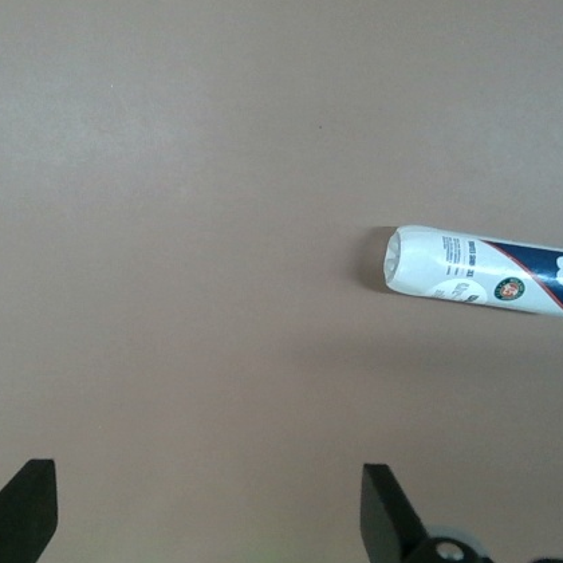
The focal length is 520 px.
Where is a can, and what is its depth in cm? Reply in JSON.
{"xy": [430, 263], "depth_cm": 53.0}
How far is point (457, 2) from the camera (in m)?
0.546
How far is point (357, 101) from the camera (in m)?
0.568
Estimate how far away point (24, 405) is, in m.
0.650
